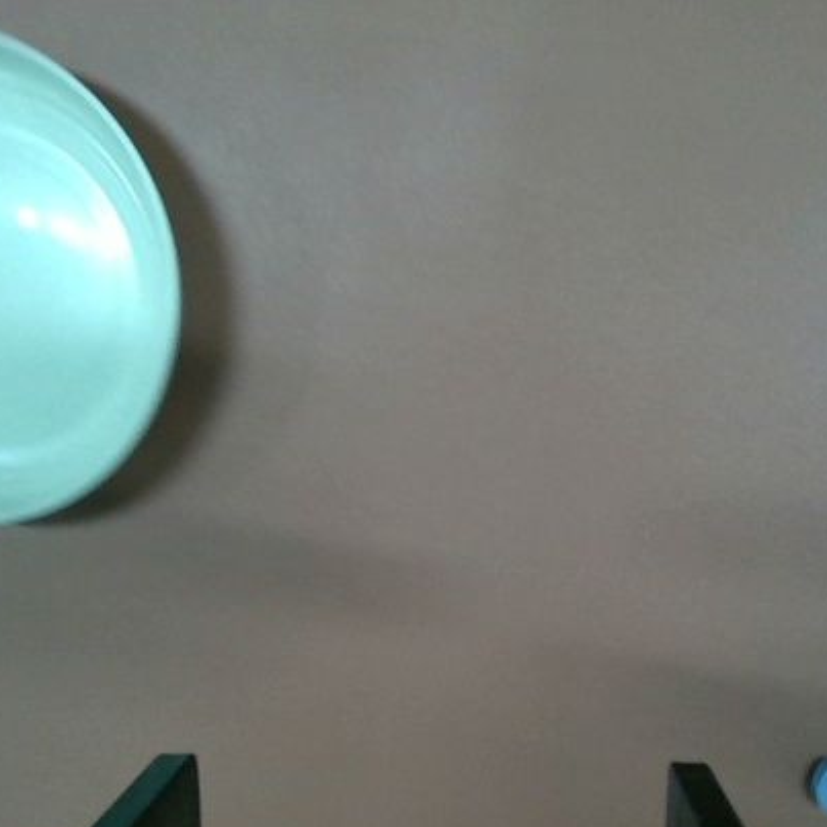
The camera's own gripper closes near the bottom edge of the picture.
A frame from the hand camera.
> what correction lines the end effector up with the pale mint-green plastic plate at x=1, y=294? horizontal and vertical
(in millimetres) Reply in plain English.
200 mm to the left and 135 mm up in the gripper's frame.
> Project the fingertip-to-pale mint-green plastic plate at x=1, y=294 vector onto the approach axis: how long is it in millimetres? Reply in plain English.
190 mm along the approach axis.
